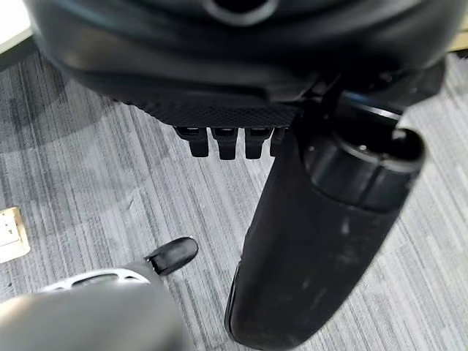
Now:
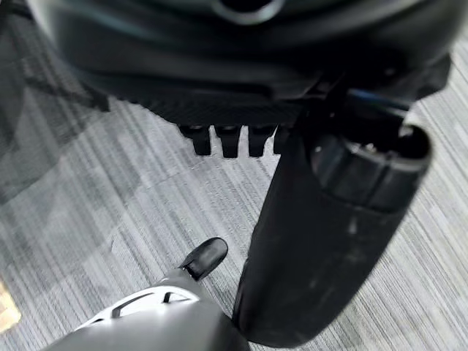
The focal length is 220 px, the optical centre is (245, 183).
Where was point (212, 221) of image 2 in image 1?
[225, 203]
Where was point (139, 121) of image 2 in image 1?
hidden
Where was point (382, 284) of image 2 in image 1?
[373, 299]
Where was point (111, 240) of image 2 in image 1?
[131, 199]
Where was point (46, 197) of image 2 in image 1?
[82, 148]
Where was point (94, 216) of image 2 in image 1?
[121, 174]
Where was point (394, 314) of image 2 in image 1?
[380, 330]
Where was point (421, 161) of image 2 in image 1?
on the gripper
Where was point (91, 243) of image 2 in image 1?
[113, 198]
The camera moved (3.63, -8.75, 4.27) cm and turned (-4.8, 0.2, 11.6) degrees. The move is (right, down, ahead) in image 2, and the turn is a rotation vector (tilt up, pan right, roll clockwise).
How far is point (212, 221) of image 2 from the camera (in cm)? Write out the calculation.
Same point in image 1: (225, 203)
Lens distortion: small
Corrected for the turn = (225, 203) rotated by (4.8, -0.2, -11.6) degrees = (227, 188)
Shift in y = 188 − 221 = -33 px
Pixels from centre = 188 − 183 = 5 px
Depth = (focal length × move down − pixels from centre × move ahead) ÷ shift = (220 × (-8.75) − 5 × 4.27) ÷ (-33) = (-1925 − 21.35) ÷ (-33) = -1946.35 ÷ (-33) = 59.0 cm
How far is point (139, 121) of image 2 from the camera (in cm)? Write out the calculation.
Same point in image 1: hidden, so can't triangulate
Estimated depth ≈ 61.2 cm
